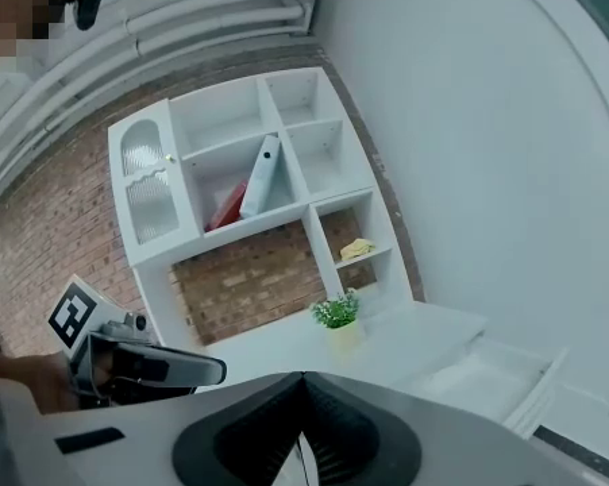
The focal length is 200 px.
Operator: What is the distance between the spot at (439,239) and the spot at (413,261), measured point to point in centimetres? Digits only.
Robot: 26.6
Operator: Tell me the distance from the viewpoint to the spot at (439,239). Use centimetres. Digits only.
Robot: 88.3
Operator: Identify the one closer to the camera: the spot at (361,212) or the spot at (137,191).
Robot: spot at (137,191)
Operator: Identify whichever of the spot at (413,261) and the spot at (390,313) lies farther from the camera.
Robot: spot at (413,261)
